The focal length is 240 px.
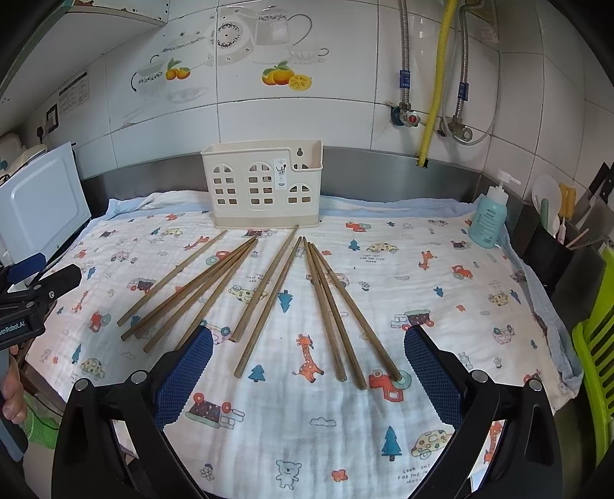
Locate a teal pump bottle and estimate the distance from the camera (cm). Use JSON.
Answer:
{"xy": [488, 219], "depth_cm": 35.6}

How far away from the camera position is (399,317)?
0.259m

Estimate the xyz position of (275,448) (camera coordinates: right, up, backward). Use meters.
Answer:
(-0.025, -0.153, -0.148)

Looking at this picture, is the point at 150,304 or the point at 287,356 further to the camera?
the point at 150,304

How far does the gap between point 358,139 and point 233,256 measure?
13.96 inches

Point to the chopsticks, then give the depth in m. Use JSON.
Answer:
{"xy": [261, 288], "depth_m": 0.287}

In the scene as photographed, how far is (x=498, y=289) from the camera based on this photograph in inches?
11.35

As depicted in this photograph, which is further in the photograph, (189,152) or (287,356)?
(189,152)

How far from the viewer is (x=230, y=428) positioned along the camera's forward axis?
0.158 m

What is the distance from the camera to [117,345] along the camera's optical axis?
20.6 cm

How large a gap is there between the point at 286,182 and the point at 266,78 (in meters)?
0.249

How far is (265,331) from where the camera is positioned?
0.803ft

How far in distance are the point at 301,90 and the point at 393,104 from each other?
0.192 meters

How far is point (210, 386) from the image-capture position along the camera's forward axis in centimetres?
19.0

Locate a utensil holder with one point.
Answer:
(553, 253)

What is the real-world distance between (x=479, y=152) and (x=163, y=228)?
29.82 inches

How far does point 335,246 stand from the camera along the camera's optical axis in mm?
368

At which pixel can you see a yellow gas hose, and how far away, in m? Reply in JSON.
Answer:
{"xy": [439, 82], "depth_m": 0.317}

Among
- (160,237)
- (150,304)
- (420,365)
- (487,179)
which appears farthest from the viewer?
(487,179)

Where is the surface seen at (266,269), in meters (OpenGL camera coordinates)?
(-0.054, -0.012, -0.320)

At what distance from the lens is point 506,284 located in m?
0.298
